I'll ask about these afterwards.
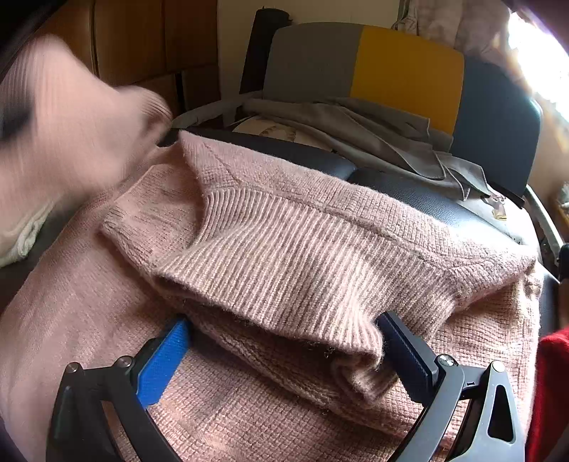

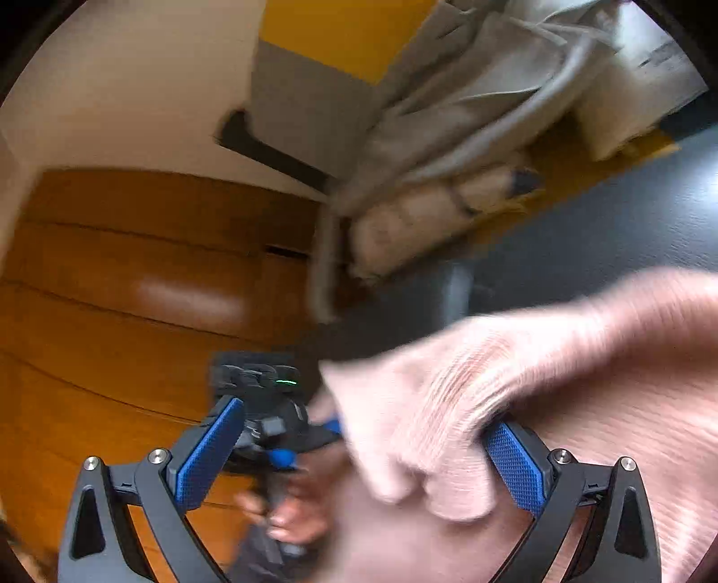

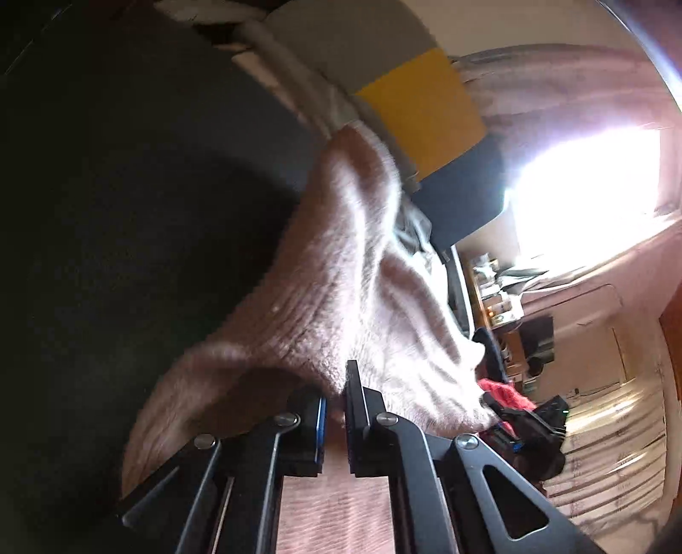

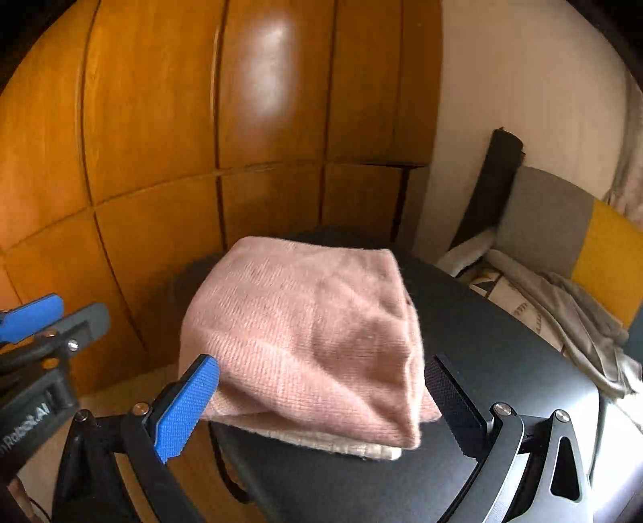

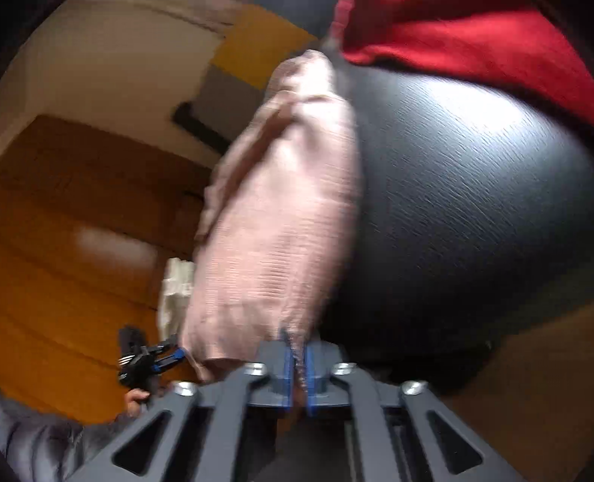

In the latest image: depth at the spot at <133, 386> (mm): 307
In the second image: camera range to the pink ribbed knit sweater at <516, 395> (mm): 104
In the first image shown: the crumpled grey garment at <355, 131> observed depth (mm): 495
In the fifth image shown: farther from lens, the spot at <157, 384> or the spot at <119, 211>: spot at <119, 211>
